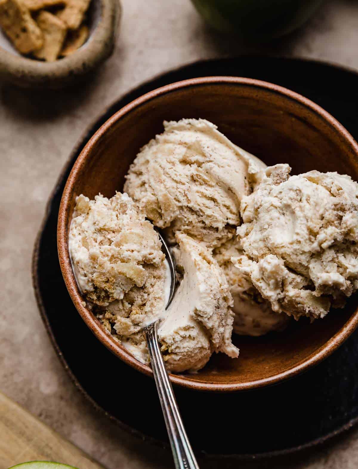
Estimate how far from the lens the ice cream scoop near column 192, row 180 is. roughly 0.324 metres
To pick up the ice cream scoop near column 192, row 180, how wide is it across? roughly 0.058 metres
